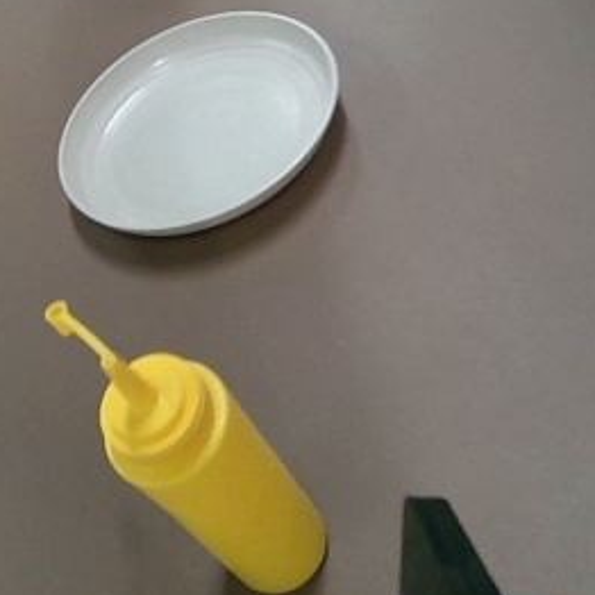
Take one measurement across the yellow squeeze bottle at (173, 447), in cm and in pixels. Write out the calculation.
Physical size ≈ 4.7 cm
Opposite edges: (128, 481), (237, 400)
Size in the image = √((237 − 128)² + (481 − 400)²) = 136 px
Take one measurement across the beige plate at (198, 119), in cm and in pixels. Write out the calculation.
Physical size ≈ 20.0 cm
Opposite edges: (64, 192), (334, 57)
Size in the image = √((334 − 64)² + (192 − 57)²) = 302 px
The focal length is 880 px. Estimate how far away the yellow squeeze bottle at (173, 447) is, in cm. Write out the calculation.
Distance from the camera = focal length × physical size ÷ size in the image = 880 × 4.7 ÷ 136 = 30.4 cm
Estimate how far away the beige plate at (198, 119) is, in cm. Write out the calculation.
Distance from the camera = focal length × physical size ÷ size in the image = 880 × 20.0 ÷ 302 = 58.3 cm
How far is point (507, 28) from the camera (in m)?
0.571
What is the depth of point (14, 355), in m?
0.541
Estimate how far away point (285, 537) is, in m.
0.360
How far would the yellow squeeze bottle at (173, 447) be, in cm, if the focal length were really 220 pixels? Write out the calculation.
Distance from the camera = focal length × physical size ÷ size in the image = 220 × 4.7 ÷ 136 = 7.6 cm
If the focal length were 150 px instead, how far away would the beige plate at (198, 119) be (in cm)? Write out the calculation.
Distance from the camera = focal length × physical size ÷ size in the image = 150 × 20.0 ÷ 302 = 9.9 cm
